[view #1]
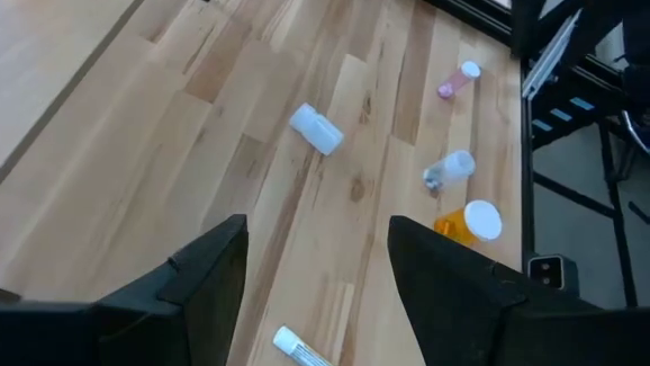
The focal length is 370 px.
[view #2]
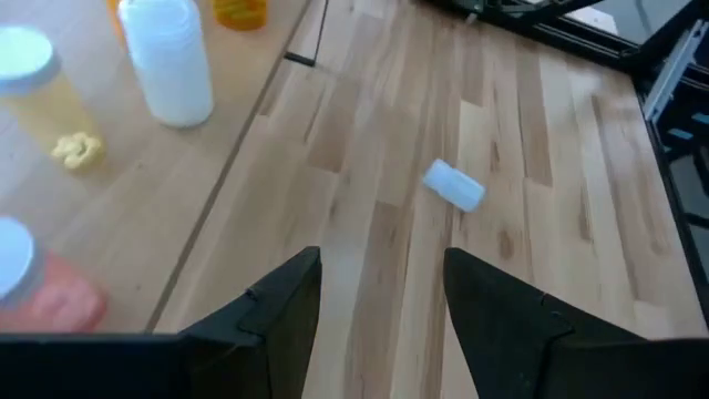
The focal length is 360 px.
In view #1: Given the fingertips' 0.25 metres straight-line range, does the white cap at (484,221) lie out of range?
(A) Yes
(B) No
A
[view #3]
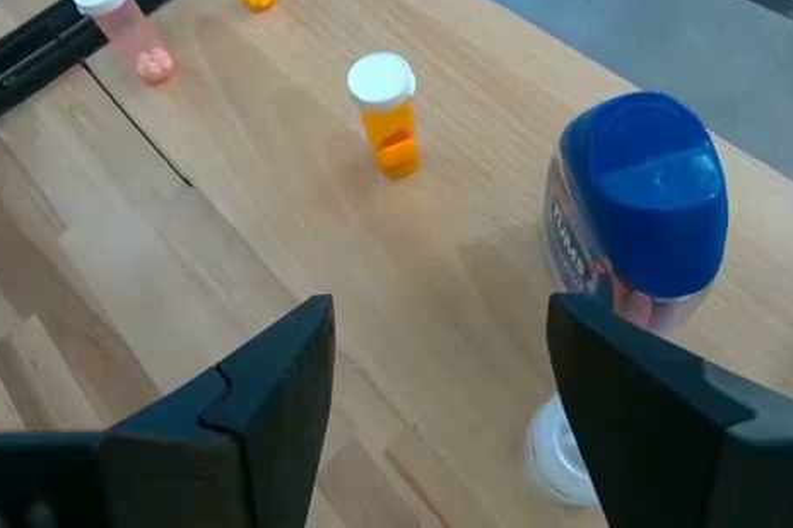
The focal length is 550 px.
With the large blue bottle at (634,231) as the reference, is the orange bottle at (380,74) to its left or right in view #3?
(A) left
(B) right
A
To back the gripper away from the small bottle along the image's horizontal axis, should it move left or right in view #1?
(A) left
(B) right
A
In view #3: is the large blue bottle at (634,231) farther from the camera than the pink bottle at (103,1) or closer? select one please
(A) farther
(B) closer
B
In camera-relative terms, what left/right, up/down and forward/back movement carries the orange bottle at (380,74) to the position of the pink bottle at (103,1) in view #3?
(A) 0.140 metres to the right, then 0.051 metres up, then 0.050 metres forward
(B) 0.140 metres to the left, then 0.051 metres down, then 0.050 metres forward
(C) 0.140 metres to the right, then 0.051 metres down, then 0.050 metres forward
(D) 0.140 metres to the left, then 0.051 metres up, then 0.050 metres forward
D
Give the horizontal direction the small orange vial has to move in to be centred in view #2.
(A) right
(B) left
A
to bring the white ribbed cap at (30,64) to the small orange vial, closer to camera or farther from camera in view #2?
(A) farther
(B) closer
A
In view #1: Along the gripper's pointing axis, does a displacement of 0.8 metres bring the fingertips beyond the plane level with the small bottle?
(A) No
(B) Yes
B
